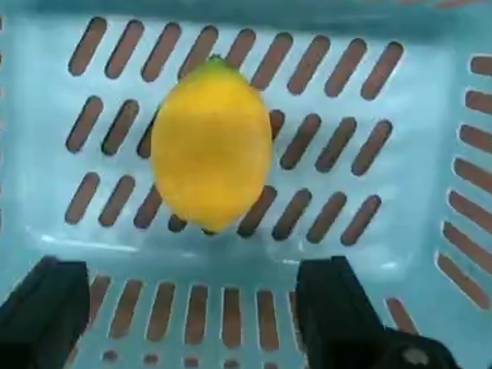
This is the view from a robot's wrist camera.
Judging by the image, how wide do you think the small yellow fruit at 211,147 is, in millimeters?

72 mm, roughly.

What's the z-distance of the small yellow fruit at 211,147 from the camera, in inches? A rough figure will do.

Somewhere near 10 in.

